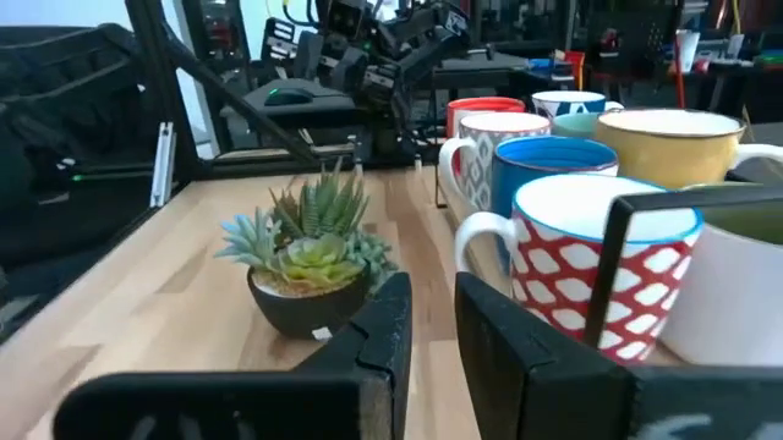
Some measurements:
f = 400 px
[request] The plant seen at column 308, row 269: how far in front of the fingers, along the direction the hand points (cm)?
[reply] approximately 17 centimeters
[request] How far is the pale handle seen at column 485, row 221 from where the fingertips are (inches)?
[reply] approximately 4 inches
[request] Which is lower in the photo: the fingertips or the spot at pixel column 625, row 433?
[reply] the spot at pixel column 625, row 433
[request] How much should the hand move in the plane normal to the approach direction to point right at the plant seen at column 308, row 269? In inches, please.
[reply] left by 3 inches / down by 3 inches
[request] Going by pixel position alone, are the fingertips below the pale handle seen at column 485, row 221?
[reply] yes
